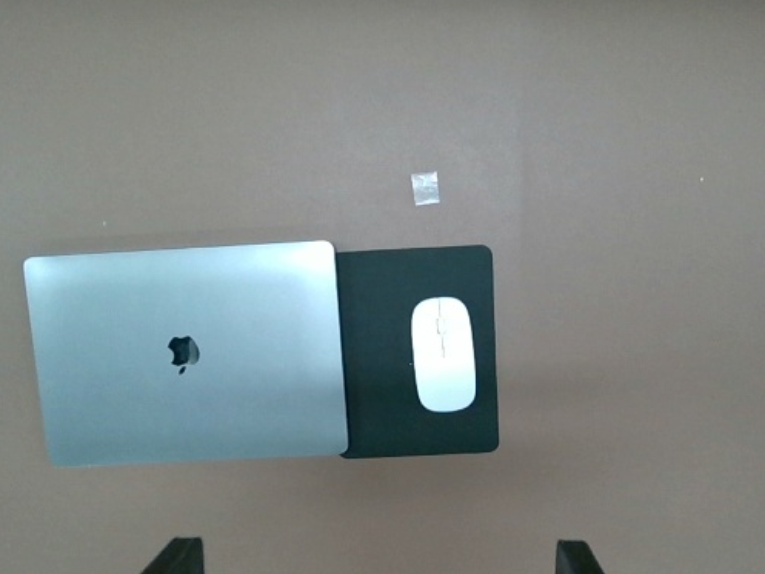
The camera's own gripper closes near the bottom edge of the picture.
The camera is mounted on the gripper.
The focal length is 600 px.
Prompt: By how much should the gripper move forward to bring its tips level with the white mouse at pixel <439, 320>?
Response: Approx. 16.7 inches

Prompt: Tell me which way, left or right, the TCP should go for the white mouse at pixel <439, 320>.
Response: Right

